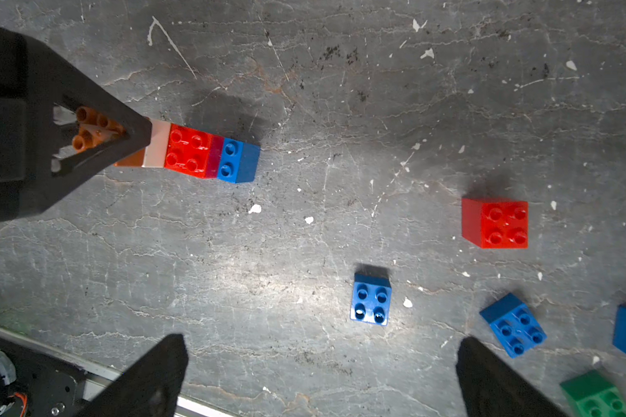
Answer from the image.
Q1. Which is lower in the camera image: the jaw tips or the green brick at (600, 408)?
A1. the green brick at (600, 408)

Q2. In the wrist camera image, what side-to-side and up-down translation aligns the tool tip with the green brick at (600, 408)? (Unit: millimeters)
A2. right by 214 / down by 151

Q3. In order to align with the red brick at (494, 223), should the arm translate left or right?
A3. right

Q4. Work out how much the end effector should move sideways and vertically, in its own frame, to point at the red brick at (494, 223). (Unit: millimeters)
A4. right by 120 / down by 21

